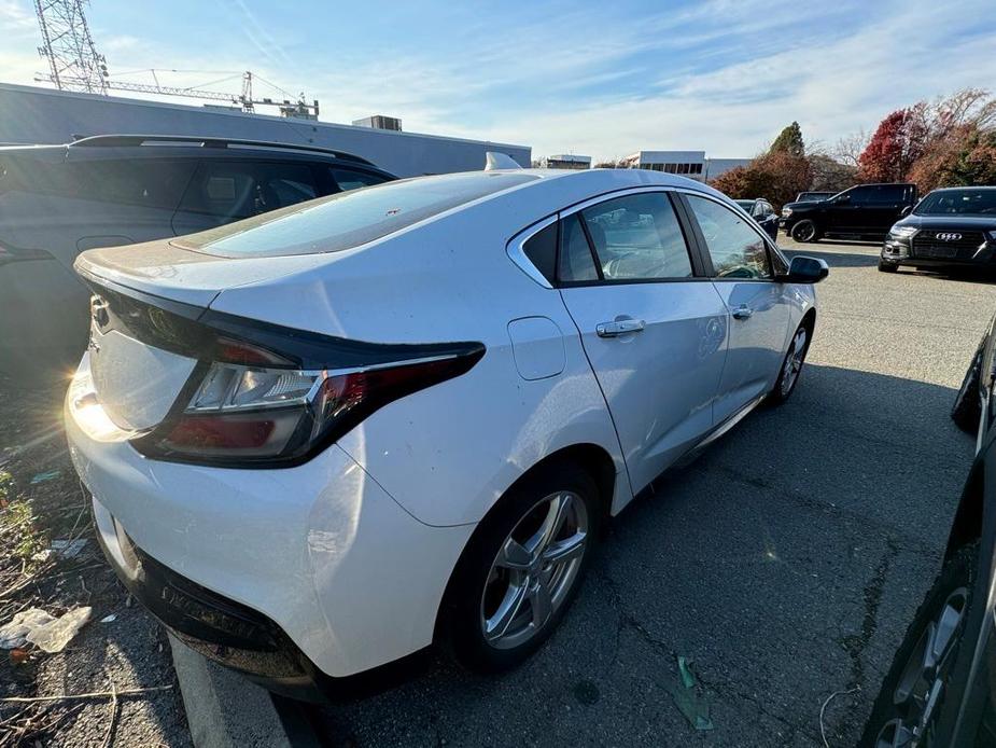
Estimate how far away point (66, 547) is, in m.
2.359
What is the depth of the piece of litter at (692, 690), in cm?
169.5
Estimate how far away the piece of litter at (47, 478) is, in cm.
286.1
